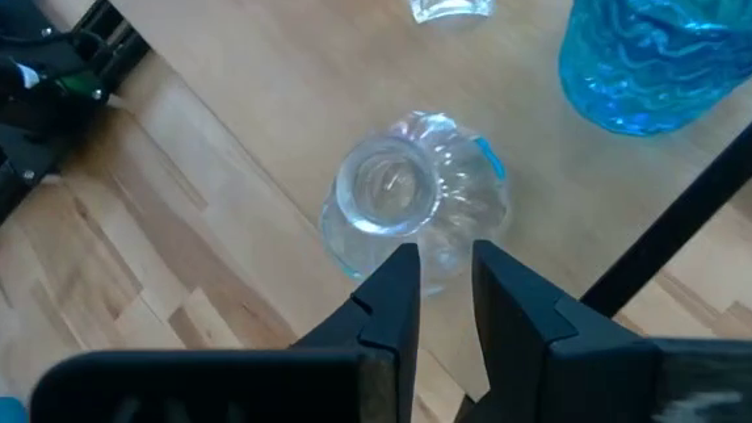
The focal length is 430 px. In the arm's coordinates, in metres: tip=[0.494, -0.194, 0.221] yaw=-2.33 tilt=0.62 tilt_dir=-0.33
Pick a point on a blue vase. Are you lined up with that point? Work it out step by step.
Blue vase: pixel (689, 15)
Spot straight below the gripper: (481, 264)
Offset right in the picture: about 0.059 m
Offset up in the picture: about 0.055 m
Picture right, in the arm's axes = (cos(yaw), sin(yaw)) = (cos(-2.33), sin(-2.33)) = (-0.688, -0.725)
Picture up, in the arm's axes = (-sin(yaw), cos(yaw)) = (0.725, -0.688)
Move = offset right * picture right + offset up * picture up = 0.059 * (-0.688, -0.725) + 0.055 * (0.725, -0.688) = (-0.001, -0.081) m
Goal = tip + move = (0.494, -0.194) + (-0.001, -0.081) = (0.493, -0.275) m
Length of the move = sqrt((-0.001)^2 + (-0.081)^2) = 0.081 m
Lined up (within 0.02 m)? 0.081 >= 0.02, so no
